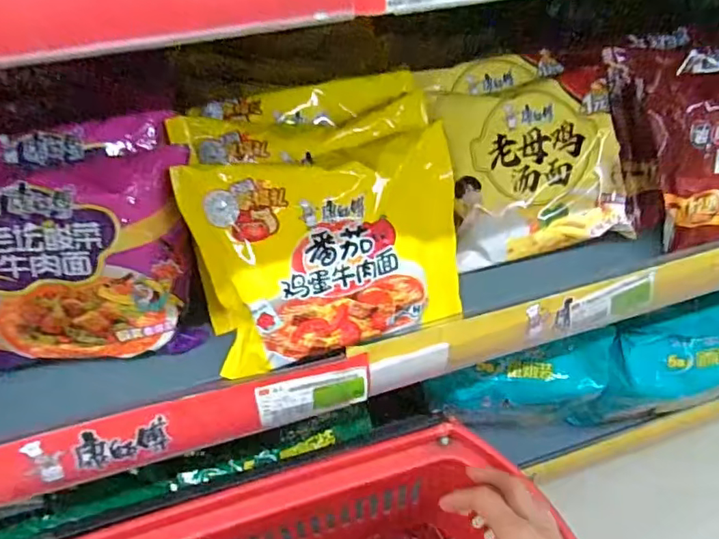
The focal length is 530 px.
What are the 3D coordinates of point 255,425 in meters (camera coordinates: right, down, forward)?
(-0.075, 0.113, 0.386)

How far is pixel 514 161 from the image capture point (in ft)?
1.351

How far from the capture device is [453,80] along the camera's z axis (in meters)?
0.439

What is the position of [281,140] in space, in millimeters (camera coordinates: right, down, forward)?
(-52, -86, 358)

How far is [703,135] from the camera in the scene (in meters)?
0.409

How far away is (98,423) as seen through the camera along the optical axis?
0.351 m

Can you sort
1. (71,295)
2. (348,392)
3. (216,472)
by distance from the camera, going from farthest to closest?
(216,472) → (348,392) → (71,295)

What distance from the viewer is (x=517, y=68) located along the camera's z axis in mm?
446

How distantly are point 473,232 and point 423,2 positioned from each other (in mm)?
249

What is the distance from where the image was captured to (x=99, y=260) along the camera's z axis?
0.336 m

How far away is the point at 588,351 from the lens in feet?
1.828

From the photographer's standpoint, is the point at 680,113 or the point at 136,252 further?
the point at 680,113

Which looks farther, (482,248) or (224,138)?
(482,248)

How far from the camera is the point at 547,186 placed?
1.361 ft

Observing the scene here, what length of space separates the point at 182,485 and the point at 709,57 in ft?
1.922

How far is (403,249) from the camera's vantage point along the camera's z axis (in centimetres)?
37.0

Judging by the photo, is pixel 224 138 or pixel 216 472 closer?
pixel 224 138

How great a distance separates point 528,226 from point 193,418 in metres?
0.286

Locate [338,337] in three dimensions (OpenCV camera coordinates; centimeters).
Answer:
(-1.4, 4.6, 36.5)

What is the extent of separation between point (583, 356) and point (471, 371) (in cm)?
11.8

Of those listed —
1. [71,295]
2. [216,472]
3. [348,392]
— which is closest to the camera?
[71,295]

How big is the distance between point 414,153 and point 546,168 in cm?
12.6

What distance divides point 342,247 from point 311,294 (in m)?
0.036
